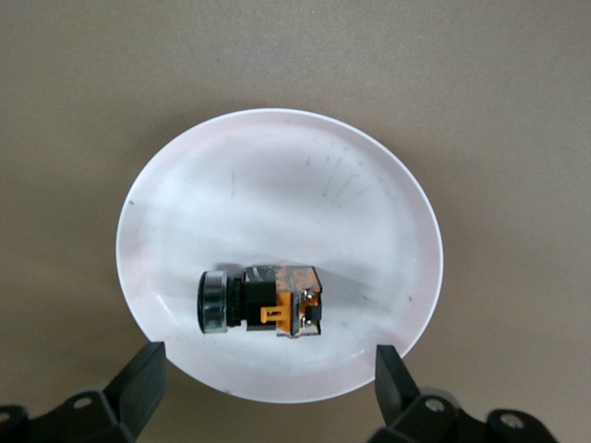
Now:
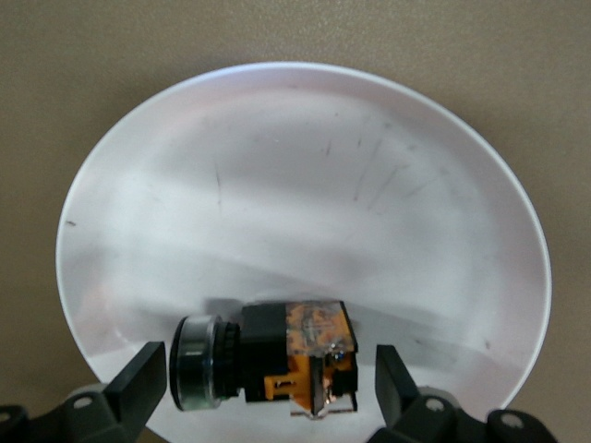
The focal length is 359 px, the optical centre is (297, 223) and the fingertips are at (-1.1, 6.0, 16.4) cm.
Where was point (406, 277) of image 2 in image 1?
[355, 249]
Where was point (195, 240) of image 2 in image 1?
[213, 220]
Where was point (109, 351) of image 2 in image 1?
[143, 298]
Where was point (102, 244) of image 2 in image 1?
[149, 220]
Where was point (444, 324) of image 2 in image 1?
[380, 283]
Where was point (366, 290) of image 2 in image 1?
[328, 258]
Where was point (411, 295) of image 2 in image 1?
[358, 262]
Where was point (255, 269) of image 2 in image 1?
[253, 241]
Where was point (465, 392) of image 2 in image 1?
[393, 329]
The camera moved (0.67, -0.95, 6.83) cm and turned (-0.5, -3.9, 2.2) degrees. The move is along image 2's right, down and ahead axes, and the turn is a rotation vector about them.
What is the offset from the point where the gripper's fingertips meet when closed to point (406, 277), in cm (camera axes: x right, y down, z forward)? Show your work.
Same point in image 1: (355, 249)
Lens distortion: small
Without the rotation = (355, 249) rotated by (0.5, 3.9, -2.2) degrees = (381, 243)
Parallax in y = 243 - 277 = -34 px
Pixels from centre = 243 - 223 = 20 px
Depth = (focal length * move down - pixels from centre * move ahead) / parallax = (359 * (-0.95) - 20 * 6.83) / (-34) = (-341.05 - 136.6) / (-34) = -477.65 / (-34) = 14.0 cm
Right of the camera = (x - centre x) * depth / focal length = (406 - 297) * 14.0 / 359 = 4.3 cm
Down from the camera = (y - centre y) * depth / focal length = (277 - 223) * 14.0 / 359 = 2.1 cm
Offset = (right, down, depth) - fingertips = (4.3, 2.1, 14.0) - (-1.1, 6.0, 16.4) = (5.4, -3.9, -2.4) cm
Is that point where the fingertips would close? no
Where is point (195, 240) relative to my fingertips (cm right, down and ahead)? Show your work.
Same point in image 1: (213, 220)
Lens distortion: small
Without the rotation = (213, 220) rotated by (0.5, 3.9, -2.2) degrees = (238, 220)
Parallax in x = 238 - 195 = 43 px
Pixels from centre = 238 - 297 = -59 px
Depth = (focal length * move right - pixels from centre * move ahead) / parallax = (359 * 0.67 - (-59) * 6.83) / 43 = (240.53 - (-402.97)) / 43 = 643.5 / 43 = 15.0 cm
Right of the camera = (x - centre x) * depth / focal length = (195 - 297) * 15.0 / 359 = -4.3 cm
Down from the camera = (y - centre y) * depth / focal length = (240 - 223) * 15.0 / 359 = 0.7 cm
Offset = (right, down, depth) - fingertips = (-4.3, 0.7, 15.0) - (-1.1, 6.0, 16.4) = (-3.2, -5.3, -1.4) cm
Is that point where the fingertips would close? no
